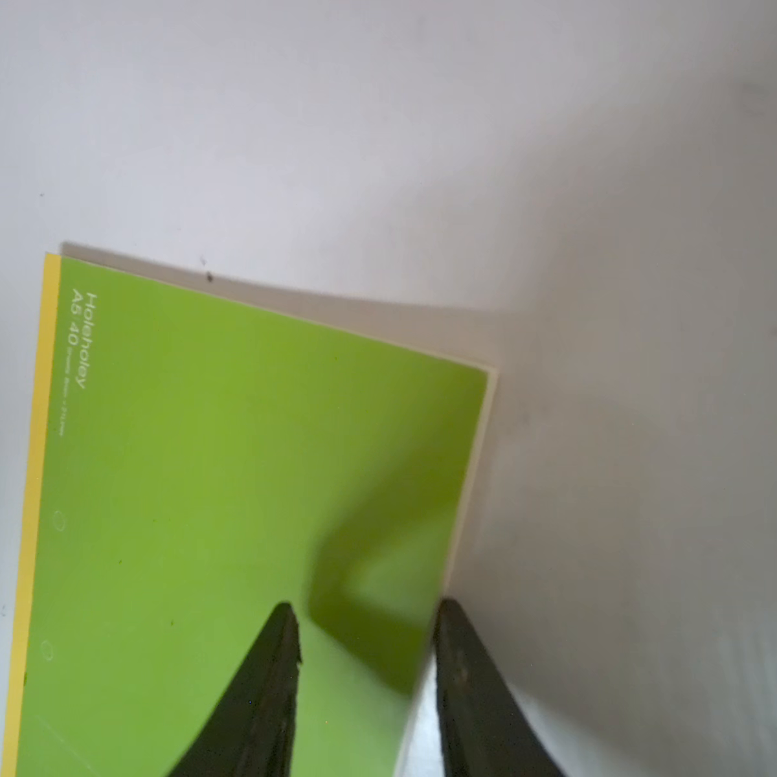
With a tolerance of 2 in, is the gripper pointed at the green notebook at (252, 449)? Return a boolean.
True
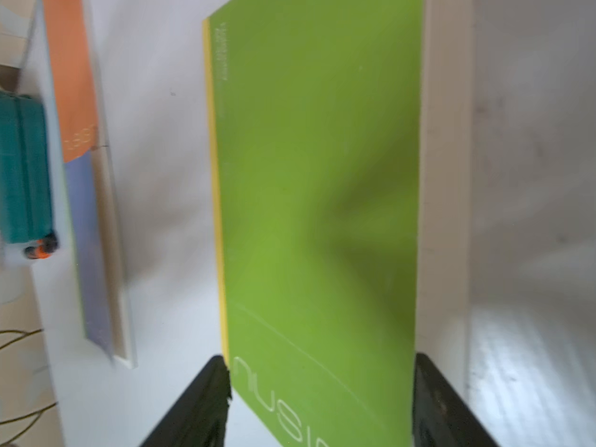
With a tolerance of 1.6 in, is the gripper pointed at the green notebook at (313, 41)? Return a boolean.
False
